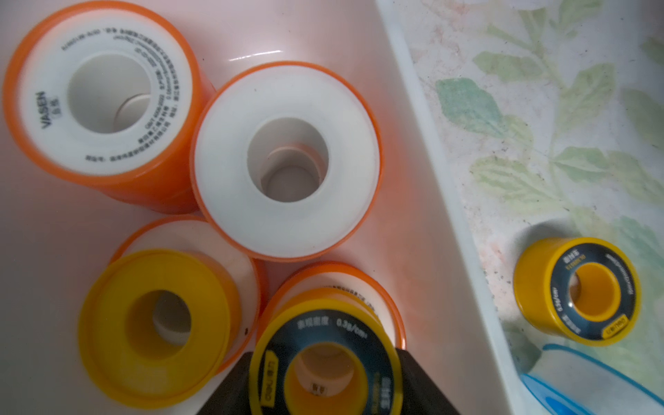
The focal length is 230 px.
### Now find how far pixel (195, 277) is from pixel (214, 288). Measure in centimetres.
Straight line: 0.9 cm.

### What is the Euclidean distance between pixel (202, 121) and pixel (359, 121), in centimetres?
It's about 5.7 cm.

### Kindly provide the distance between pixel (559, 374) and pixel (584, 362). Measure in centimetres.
It comes to 1.2 cm.

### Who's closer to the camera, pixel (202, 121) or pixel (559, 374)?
Closer: pixel (202, 121)

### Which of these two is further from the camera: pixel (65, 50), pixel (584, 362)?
That would be pixel (584, 362).

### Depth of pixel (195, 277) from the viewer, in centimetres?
About 9.1 cm from the camera.

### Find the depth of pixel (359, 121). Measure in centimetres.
8.6 cm.

